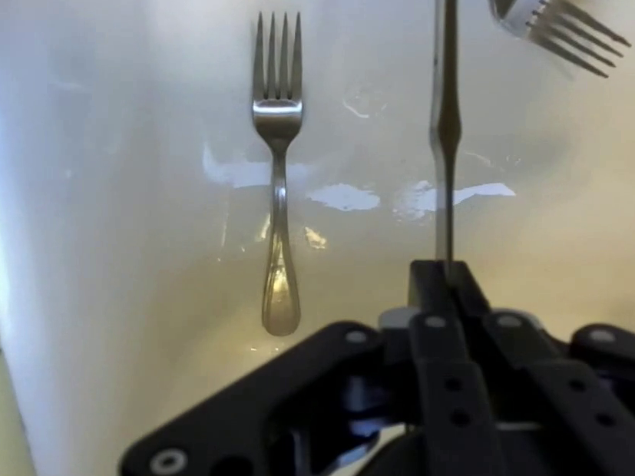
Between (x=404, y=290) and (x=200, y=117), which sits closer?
(x=200, y=117)

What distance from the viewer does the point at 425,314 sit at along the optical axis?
129 mm

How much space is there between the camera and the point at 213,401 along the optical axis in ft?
0.33

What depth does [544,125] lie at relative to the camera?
0.34 metres

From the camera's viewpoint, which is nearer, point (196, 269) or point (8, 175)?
point (8, 175)

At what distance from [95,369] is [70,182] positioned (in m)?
0.13

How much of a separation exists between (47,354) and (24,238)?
0.08m

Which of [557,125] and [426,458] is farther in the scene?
[557,125]

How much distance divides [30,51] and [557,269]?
1.142 feet

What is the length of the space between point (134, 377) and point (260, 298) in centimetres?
9.6

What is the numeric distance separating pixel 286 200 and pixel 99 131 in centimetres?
10.7

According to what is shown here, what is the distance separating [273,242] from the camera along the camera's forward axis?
340 mm

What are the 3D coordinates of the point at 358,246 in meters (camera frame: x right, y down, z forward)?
(0.026, 0.006, 0.357)

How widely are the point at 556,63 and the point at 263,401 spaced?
0.963 ft

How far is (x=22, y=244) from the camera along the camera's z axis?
0.31m

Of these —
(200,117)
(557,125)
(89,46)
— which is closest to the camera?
(89,46)

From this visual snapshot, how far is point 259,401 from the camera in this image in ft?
0.33

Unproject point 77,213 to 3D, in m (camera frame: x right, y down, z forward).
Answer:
(-0.130, -0.014, 0.309)

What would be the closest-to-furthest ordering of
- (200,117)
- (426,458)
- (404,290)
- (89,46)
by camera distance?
1. (426,458)
2. (89,46)
3. (200,117)
4. (404,290)

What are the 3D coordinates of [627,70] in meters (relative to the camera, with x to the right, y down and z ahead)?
(0.183, -0.099, 0.327)

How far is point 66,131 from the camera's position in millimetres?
287

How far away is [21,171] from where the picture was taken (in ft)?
0.96

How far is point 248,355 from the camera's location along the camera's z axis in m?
0.38
